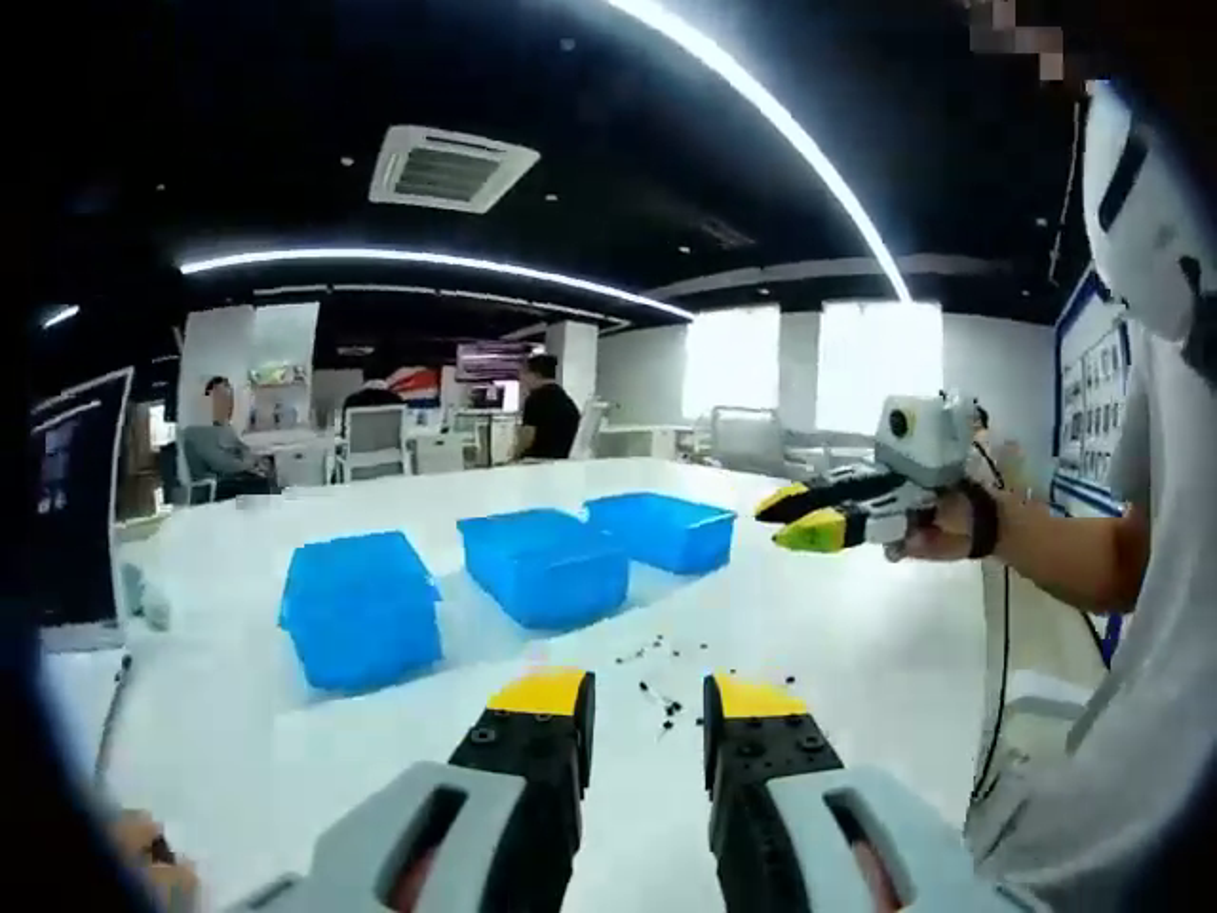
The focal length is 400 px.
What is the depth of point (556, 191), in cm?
225.6
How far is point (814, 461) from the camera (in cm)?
218.9
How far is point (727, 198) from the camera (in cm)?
235.1
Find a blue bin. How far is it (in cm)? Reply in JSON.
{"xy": [681, 537], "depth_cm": 41.6}
